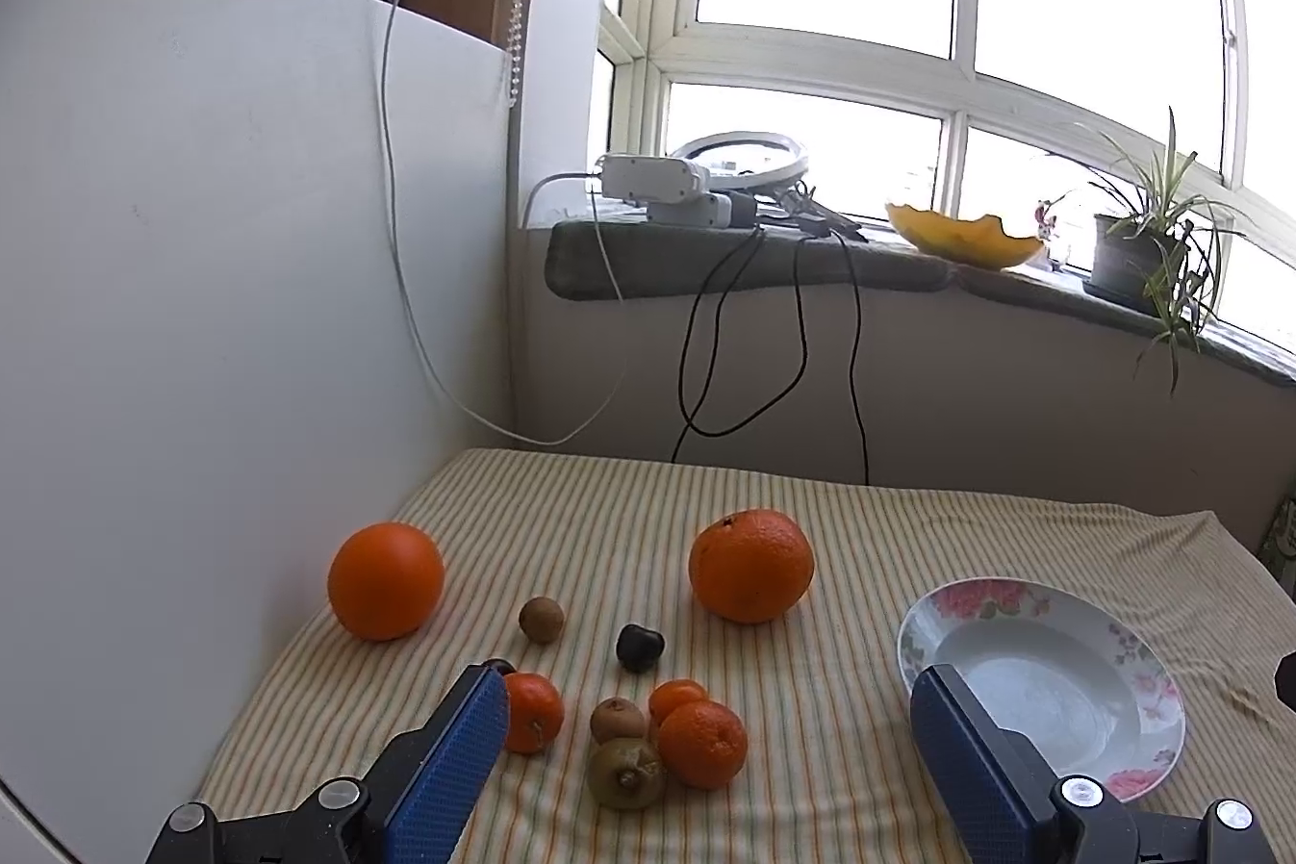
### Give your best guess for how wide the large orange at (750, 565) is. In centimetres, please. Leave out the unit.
7.0

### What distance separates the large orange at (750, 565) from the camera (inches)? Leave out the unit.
12.6

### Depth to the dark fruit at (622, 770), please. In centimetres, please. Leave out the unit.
21.7

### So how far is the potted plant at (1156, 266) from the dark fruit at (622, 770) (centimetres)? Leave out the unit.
70.3

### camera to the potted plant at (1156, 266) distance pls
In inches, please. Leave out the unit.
18.6

